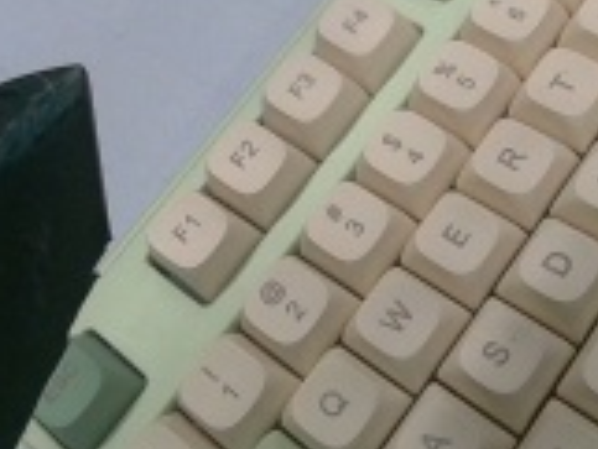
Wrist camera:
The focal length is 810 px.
[request] What is the depth value of the spot at x=559, y=369?
[reply] 13.7 cm.
[request] Give the 3D distance separating the spot at x=57, y=157 and the spot at x=525, y=309.
[reply] 8.7 cm.
[request] Let me know the depth of the spot at x=332, y=31.
[reply] 17.2 cm.
[request] Who's farther from the camera here, the spot at x=42, y=424 or the spot at x=57, y=157?
[reply] The spot at x=42, y=424.
[request] Estimate depth: the spot at x=525, y=309.
[reply] 14.3 cm.
